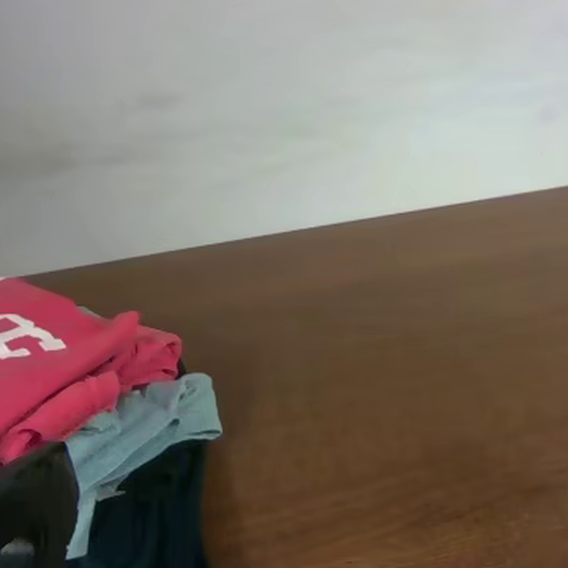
1. Robot, how far are your fingertips from the grey-blue garment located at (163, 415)?
[A] 35.3 cm
[B] 22.0 cm
[B]
